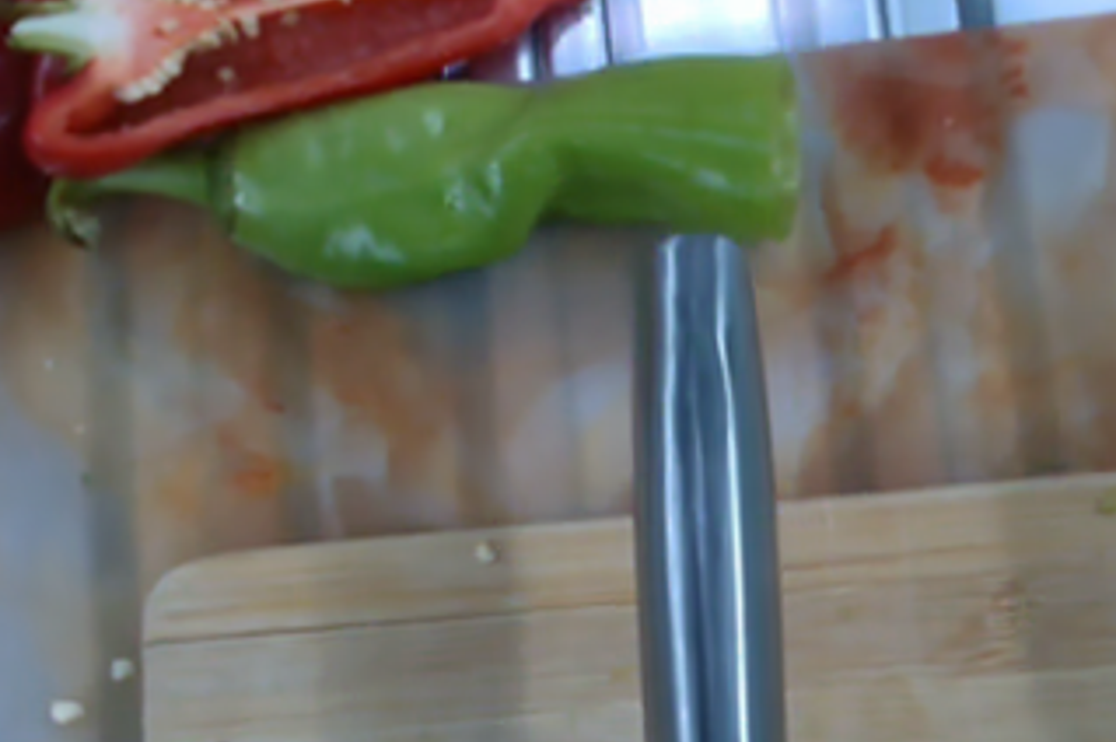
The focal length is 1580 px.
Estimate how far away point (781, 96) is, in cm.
32.9
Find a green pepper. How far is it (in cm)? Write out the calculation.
Location: (390, 187)
Opposite edges: (62, 230), (794, 137)
Span in the image = sqrt((794 - 62)^2 + (230 - 137)^2) = 738 px
Actual span ≈ 15.2 cm
Depth = focal length * actual span / span in the image = 1580 * 15.2 / 738 = 32.5 cm
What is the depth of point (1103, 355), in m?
0.338
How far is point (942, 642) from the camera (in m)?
0.311
